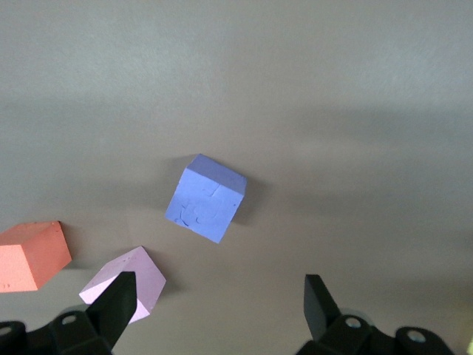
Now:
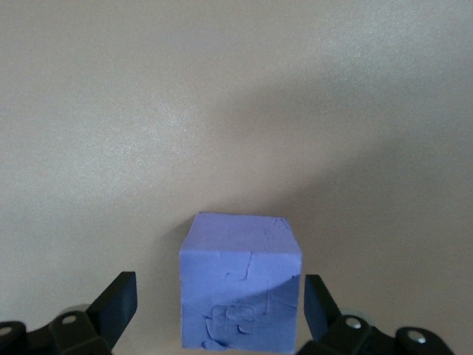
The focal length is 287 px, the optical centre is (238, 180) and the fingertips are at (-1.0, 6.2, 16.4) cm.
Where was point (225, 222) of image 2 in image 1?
[212, 165]
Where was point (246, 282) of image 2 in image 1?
[210, 198]
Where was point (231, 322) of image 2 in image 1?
[194, 215]
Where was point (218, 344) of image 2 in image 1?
[183, 222]
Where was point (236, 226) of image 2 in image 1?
[217, 170]
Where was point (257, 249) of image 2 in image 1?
[223, 184]
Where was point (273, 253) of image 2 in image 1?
[230, 189]
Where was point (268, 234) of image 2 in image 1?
[232, 181]
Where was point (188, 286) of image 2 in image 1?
[181, 187]
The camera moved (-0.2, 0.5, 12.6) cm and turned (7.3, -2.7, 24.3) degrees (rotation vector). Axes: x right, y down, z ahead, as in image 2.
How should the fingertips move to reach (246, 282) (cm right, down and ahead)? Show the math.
Match in image 1: (210, 198)
Lens distortion: small
Without the rotation = (210, 198) rotated by (-7.3, 2.7, -24.3) degrees = (241, 241)
Disparity in y = 241 - 282 = -41 px
Pixels from centre = 241 - 180 = 61 px
Depth = (focal length * move down - pixels from centre * move ahead) / disparity = (287 * 0.5 - 61 * 12.6) / (-41) = (143.5 - 768.6) / (-41) = -625.1 / (-41) = 15.2 cm
Right of the camera = (x - centre x) * depth / focal length = (246 - 238) * 15.2 / 287 = 0.4 cm
Down from the camera = (y - centre y) * depth / focal length = (282 - 180) * 15.2 / 287 = 5.4 cm
From the fingertips = (right, down, depth) - fingertips = (0.4, 5.4, 15.2) - (-1.0, 6.2, 16.4) = (1.4, -0.8, -1.2) cm
Would closing now pinch that exact spot? yes
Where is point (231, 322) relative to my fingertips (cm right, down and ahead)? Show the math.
Match in image 1: (194, 215)
Lens distortion: small
Without the rotation = (194, 215) rotated by (-7.3, 2.7, -24.3) degrees = (233, 264)
Disparity in y = 264 - 322 = -58 px
Pixels from centre = 264 - 180 = 84 px
Depth = (focal length * move down - pixels from centre * move ahead) / disparity = (287 * 0.5 - 84 * 12.6) / (-58) = (143.5 - 1058.4) / (-58) = -914.9 / (-58) = 15.8 cm
Right of the camera = (x - centre x) * depth / focal length = (231 - 238) * 15.8 / 287 = -0.4 cm
Down from the camera = (y - centre y) * depth / focal length = (322 - 180) * 15.8 / 287 = 7.8 cm
From the fingertips = (right, down, depth) - fingertips = (-0.4, 7.8, 15.8) - (-1.0, 6.2, 16.4) = (0.6, 1.6, -0.6) cm
Would closing now pinch that exact spot? maybe
